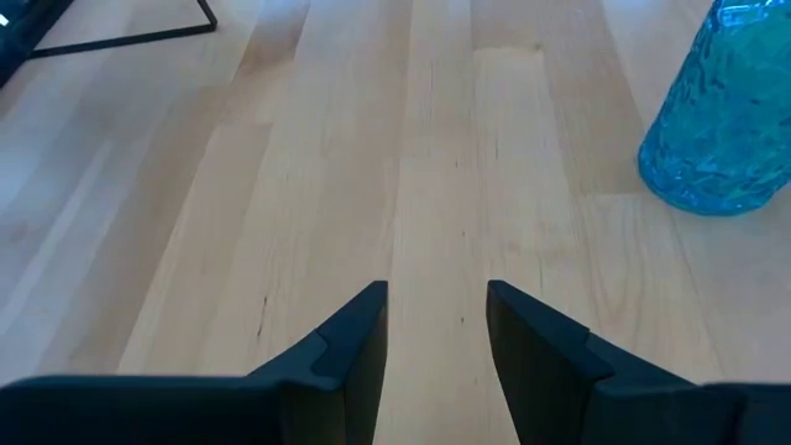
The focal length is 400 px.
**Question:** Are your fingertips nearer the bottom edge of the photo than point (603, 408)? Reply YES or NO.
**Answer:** NO

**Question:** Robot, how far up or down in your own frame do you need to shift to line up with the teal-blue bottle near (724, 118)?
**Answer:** 4.3 cm up

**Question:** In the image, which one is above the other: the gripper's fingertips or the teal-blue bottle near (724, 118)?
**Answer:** the teal-blue bottle near (724, 118)

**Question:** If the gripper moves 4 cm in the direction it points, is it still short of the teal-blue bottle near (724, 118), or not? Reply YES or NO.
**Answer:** YES

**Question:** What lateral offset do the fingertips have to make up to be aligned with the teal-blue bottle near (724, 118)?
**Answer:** 11.6 cm right

